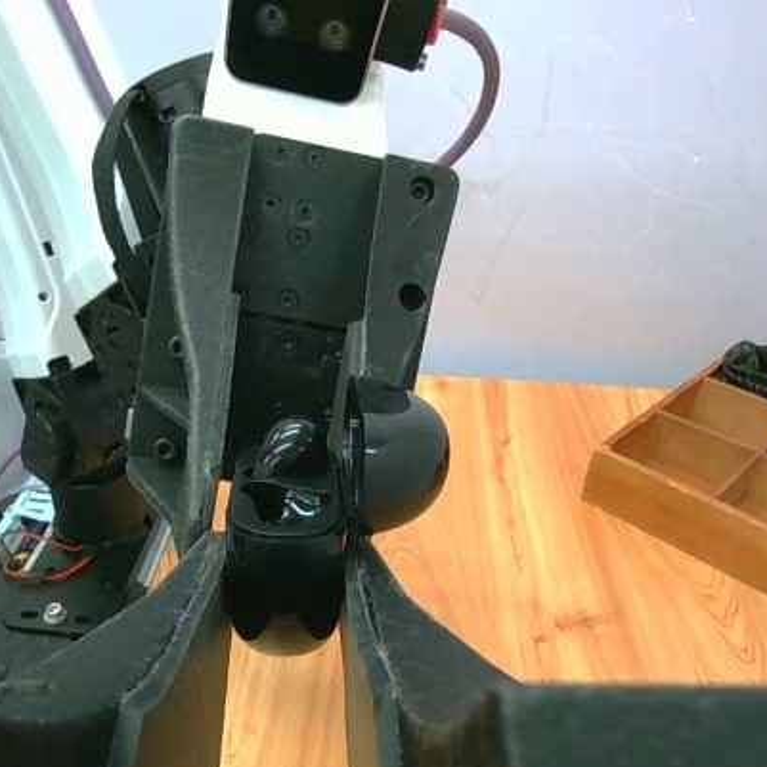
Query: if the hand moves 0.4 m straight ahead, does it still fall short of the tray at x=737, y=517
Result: no
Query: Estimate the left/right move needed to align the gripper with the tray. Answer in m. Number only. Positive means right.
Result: 0.284
